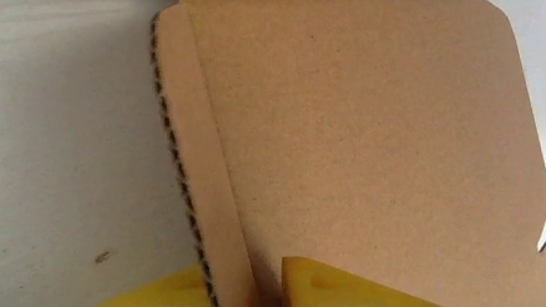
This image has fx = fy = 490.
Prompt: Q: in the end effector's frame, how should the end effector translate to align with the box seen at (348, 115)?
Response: right by 22 mm, up by 6 mm

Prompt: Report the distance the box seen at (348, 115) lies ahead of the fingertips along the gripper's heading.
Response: 54 mm

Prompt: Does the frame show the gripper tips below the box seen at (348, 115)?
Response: yes

